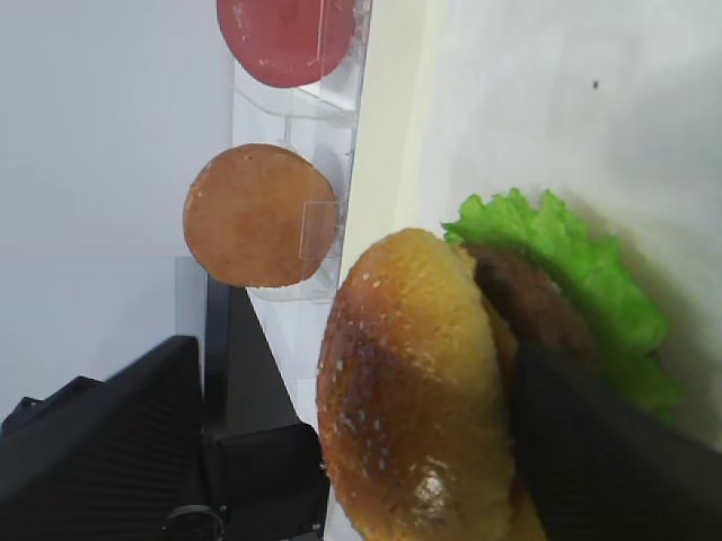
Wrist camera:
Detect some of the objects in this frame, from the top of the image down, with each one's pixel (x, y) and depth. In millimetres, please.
- red round slice: [280, 43], 312 mm
- clear plastic container: [317, 121], 406 mm
- brown burger patty: [535, 309], 135 mm
- green lettuce leaf: [626, 325], 129 mm

